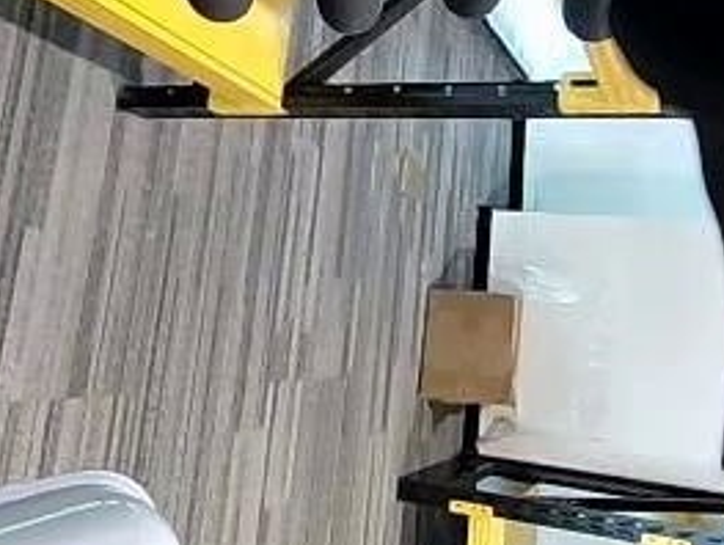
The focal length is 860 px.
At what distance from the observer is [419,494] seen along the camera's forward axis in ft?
5.38

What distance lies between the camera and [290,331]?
4.069ft

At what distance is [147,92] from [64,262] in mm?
198

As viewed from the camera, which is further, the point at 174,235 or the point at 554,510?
the point at 554,510

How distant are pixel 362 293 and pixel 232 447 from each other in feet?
1.29

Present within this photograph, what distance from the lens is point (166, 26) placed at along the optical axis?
0.67 metres

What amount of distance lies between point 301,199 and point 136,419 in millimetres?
413

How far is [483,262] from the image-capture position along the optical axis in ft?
6.38

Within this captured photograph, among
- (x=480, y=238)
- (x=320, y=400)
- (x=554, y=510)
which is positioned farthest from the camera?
(x=480, y=238)

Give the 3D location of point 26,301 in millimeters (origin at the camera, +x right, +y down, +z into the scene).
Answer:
(-311, 25, 814)

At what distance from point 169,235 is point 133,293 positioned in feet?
0.27

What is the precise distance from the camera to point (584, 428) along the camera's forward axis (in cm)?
177.1

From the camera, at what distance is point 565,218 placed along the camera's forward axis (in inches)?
71.57

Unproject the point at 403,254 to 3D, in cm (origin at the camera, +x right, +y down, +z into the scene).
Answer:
(7.7, -3.4, 157.8)

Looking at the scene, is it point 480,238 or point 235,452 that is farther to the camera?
point 480,238

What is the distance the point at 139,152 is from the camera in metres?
0.93

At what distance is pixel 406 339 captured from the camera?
161.4cm

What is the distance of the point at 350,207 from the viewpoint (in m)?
1.38

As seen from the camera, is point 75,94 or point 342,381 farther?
point 342,381

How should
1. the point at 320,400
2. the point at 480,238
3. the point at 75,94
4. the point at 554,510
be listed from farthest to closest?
the point at 480,238
the point at 554,510
the point at 320,400
the point at 75,94

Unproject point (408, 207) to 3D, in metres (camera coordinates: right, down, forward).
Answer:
(0.088, -0.122, 1.591)

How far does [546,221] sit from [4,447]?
1.28m

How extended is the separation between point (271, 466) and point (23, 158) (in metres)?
0.60
